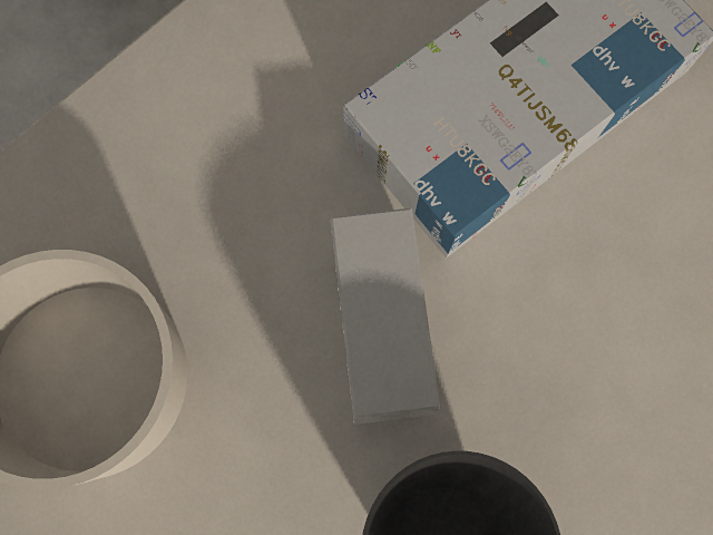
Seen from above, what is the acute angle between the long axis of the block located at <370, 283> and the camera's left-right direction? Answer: Roughly 83 deg.
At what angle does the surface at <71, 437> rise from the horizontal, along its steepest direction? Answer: Roughly 0 deg.
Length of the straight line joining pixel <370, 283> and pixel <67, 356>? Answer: Roughly 12.3cm.
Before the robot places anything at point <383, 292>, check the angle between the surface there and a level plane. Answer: Roughly 0 deg.
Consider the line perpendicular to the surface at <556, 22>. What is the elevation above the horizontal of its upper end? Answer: Roughly 90 deg.
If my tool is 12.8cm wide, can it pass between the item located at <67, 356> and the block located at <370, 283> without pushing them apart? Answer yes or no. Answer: No.
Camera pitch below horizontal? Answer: Roughly 77 deg.
